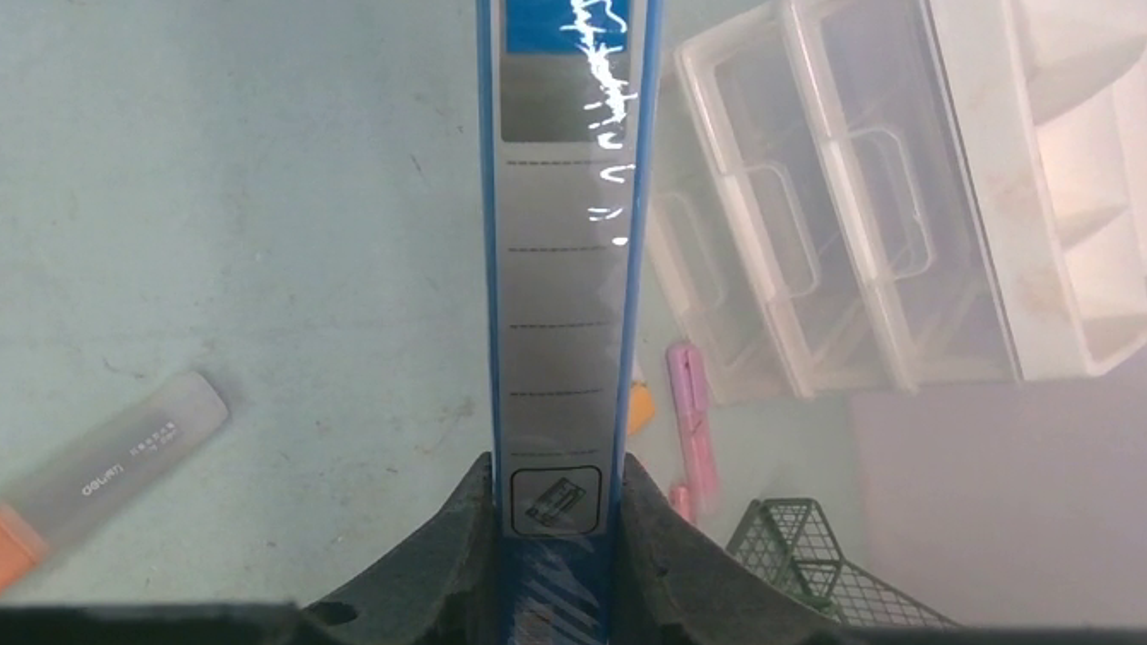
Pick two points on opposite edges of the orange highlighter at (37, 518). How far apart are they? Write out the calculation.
Real size ≈ 2.4 cm
Edge pixels: (15, 485), (57, 549)
Size in pixels = √((57 - 15)² + (549 - 485)²) = 77 px
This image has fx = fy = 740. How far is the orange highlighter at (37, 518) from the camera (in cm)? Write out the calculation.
Depth = focal length × real size / size in pixels = 740 × 2.4 / 77 = 23.1 cm
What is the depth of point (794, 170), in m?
0.408
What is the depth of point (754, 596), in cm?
7.8
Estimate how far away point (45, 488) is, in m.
0.234
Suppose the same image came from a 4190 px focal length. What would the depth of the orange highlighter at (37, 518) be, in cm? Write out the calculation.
Depth = focal length × real size / size in pixels = 4190 × 2.4 / 77 = 130.6 cm
